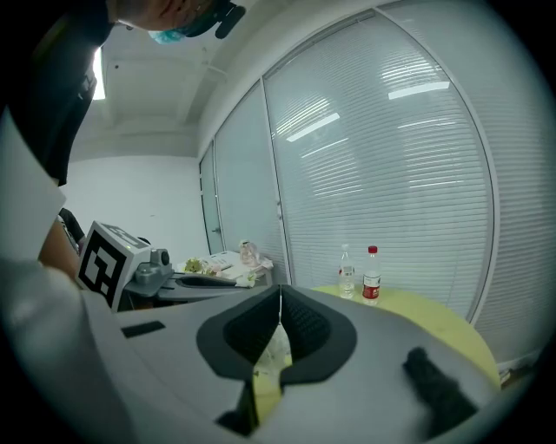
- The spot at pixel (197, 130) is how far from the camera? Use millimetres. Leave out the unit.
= 2270
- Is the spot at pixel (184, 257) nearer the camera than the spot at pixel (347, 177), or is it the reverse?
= spot at pixel (347, 177)
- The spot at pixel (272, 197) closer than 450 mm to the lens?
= No
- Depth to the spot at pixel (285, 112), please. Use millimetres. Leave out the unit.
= 749
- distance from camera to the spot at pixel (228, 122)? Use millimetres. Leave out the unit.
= 1305
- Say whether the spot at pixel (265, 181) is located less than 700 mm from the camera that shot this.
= No
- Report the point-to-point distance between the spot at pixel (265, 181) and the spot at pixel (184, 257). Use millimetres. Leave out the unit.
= 2268
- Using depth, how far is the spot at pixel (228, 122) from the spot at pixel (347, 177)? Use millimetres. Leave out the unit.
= 1546
